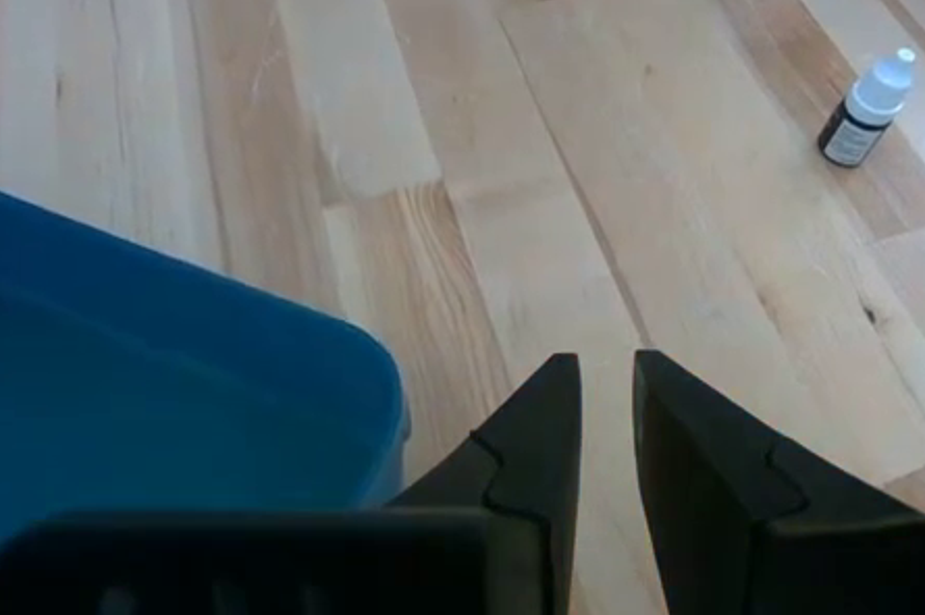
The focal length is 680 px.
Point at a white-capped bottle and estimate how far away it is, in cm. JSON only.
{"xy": [874, 102], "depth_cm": 23.0}
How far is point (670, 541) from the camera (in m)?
0.085
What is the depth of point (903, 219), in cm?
24.5
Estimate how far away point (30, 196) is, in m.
0.236
